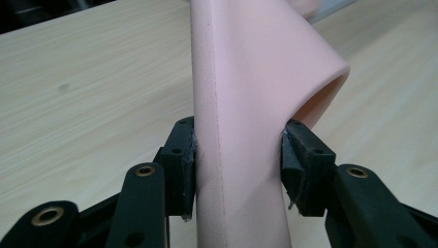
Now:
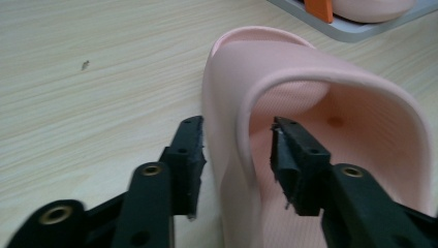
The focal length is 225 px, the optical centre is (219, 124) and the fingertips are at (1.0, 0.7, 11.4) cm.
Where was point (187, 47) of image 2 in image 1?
[142, 63]
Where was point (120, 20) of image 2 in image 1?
[85, 47]
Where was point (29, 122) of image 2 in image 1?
[23, 138]
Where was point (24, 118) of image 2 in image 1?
[18, 135]
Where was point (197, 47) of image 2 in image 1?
[150, 62]
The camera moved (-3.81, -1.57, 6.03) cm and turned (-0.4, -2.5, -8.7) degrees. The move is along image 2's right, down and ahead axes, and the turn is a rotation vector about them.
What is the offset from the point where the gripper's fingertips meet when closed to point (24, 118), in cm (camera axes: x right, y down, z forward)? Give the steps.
Same point in image 1: (18, 135)
Lens distortion: small
With the camera's turn undone = (18, 135) rotated by (0.4, 2.5, 8.7) degrees = (36, 104)
Shift in y = 104 − 118 = -14 px
Pixels from centre = 104 − 124 = -20 px
Depth = (focal length × move down − pixels from centre × move ahead) / shift = (225 × (-1.57) − (-20) × 6.03) / (-14) = (-353.25 − (-120.6)) / (-14) = -232.65 / (-14) = 16.6 cm
Right of the camera = (x − centre x) × depth / focal length = (24 − 219) × 16.6 / 225 = -14.4 cm
Down from the camera = (y − centre y) × depth / focal length = (118 − 124) × 16.6 / 225 = -0.4 cm
Offset = (right, down, depth) − fingertips = (-14.4, -0.4, 16.6) − (1.0, 0.7, 11.4) = (-15.4, -1.1, 5.2) cm
If I closed now, would that point be between the fingertips? no
